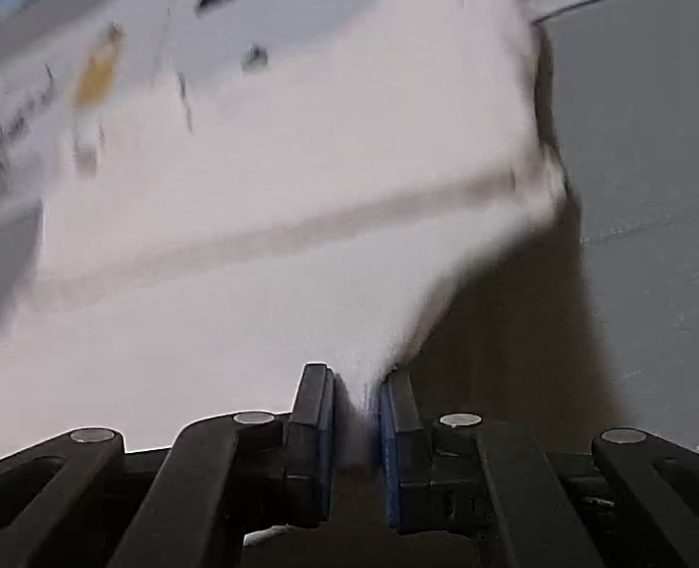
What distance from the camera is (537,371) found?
403 mm

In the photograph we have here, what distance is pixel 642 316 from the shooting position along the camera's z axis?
384 mm

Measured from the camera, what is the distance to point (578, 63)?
480 mm

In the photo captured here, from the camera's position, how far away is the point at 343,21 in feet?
2.08

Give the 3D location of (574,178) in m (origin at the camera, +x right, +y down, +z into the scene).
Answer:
(0.140, -0.064, 0.444)

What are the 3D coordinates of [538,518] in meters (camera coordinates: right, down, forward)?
(0.020, 0.025, 0.075)

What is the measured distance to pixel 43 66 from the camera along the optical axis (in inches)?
35.92

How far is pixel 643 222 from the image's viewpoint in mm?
407

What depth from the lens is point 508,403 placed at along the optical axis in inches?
15.94

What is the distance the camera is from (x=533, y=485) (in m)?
0.08

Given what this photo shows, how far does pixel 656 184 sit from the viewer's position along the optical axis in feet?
1.35
